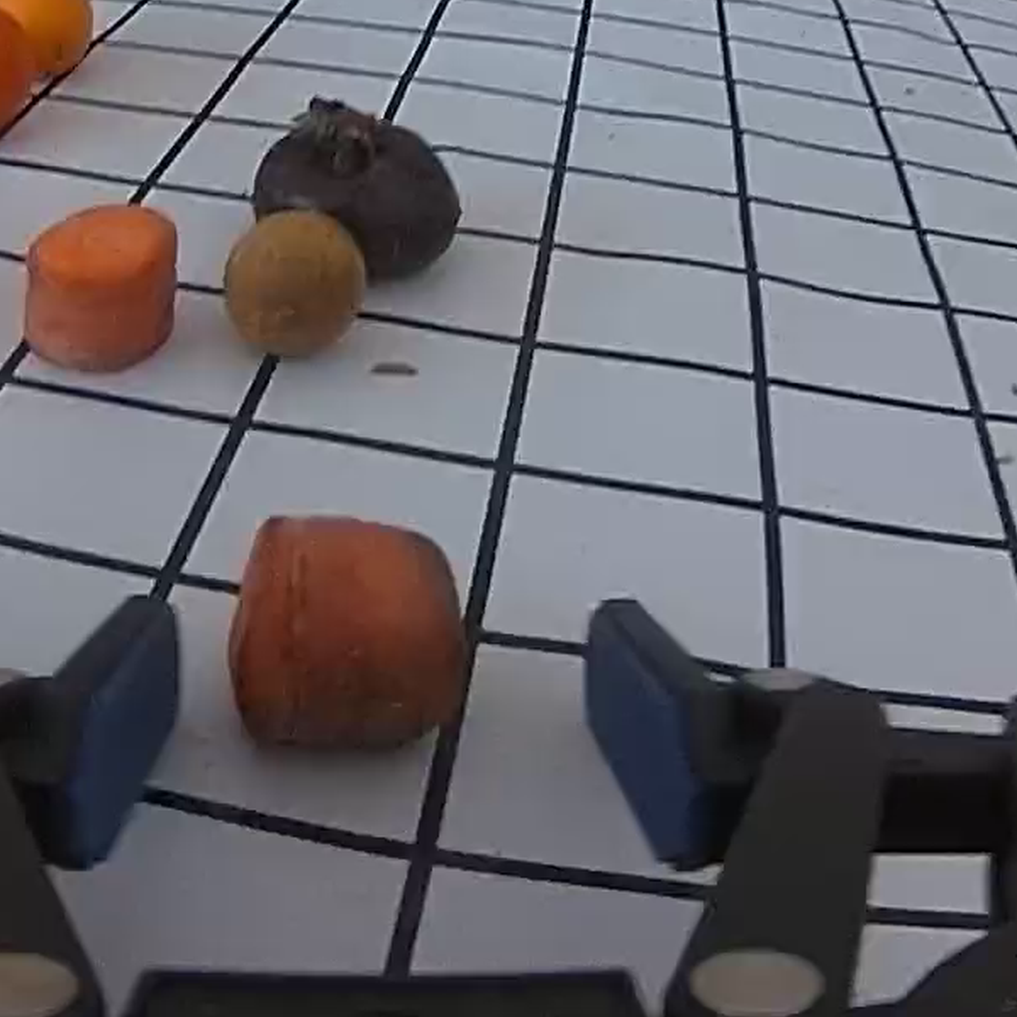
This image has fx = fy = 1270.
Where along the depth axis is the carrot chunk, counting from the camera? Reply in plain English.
Looks like 14.8 centimeters.

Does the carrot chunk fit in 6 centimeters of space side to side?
Yes.

